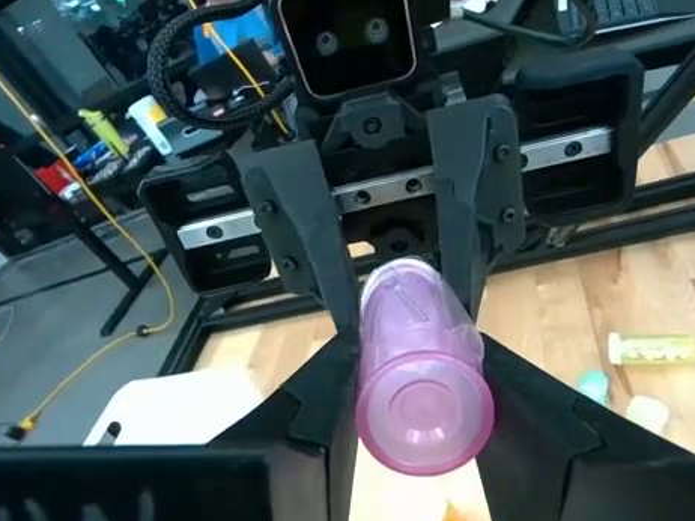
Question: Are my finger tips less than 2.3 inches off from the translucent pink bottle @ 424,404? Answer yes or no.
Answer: yes

